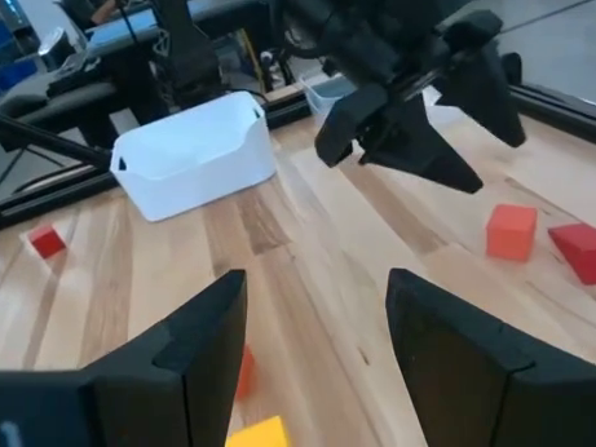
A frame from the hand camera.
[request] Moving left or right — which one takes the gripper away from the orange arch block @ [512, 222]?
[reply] left
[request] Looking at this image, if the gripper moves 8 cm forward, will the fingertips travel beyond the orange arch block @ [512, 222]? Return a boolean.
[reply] false
